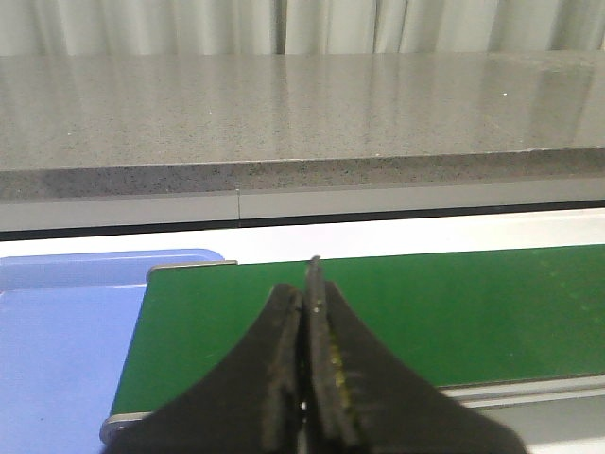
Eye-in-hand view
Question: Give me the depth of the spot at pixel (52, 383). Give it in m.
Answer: Around 0.385m.

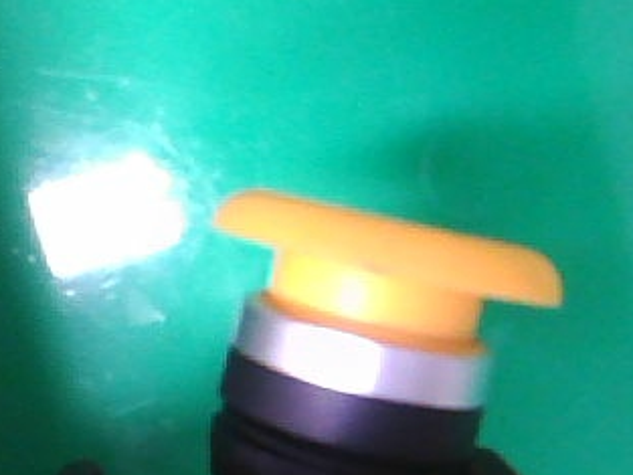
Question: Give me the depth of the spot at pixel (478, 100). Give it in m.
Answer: Around 0.164m.

